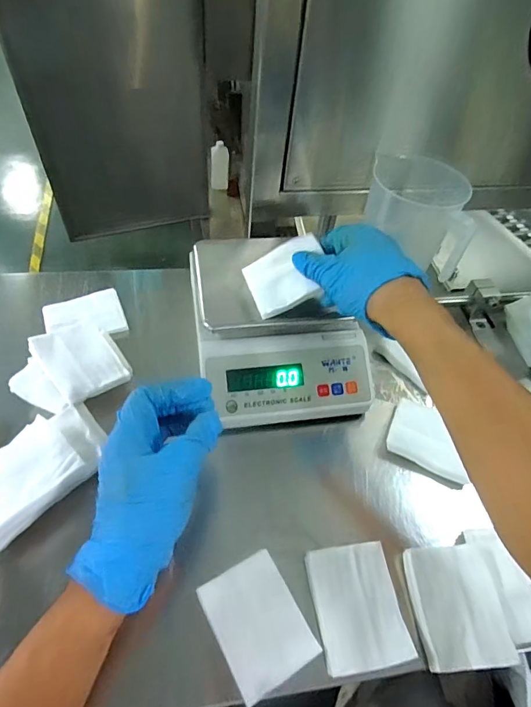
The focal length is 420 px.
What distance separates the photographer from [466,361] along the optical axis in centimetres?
31.1

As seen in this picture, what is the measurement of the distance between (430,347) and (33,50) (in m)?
1.497

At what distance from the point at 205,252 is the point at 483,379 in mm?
366

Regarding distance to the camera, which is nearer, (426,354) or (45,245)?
(426,354)

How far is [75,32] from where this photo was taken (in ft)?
4.113

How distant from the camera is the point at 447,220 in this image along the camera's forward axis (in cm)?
47.6

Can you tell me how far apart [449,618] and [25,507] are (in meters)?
0.367

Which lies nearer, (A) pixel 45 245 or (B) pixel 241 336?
(B) pixel 241 336

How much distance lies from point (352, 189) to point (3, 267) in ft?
7.376

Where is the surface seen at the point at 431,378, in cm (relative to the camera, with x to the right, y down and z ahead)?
(13.1, 1.9, 33.5)

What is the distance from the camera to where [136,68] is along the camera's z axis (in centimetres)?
138.1

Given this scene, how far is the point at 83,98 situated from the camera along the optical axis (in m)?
1.372

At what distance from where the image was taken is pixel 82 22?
1245 mm

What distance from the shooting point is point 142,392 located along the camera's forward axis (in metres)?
0.342

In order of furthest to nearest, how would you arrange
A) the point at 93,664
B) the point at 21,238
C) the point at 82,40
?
1. the point at 21,238
2. the point at 82,40
3. the point at 93,664

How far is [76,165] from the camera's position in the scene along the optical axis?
1.487 meters

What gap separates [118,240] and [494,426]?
1.993m

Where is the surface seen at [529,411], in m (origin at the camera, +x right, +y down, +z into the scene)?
(0.184, 0.041, 0.295)

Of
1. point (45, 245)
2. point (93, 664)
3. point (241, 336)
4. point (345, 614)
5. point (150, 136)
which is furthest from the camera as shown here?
point (45, 245)

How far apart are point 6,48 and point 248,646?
157.3 centimetres

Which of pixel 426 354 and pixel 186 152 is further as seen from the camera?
pixel 186 152

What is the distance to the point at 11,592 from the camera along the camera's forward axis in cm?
39.0

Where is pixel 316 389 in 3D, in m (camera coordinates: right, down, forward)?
(0.056, 0.040, 0.462)
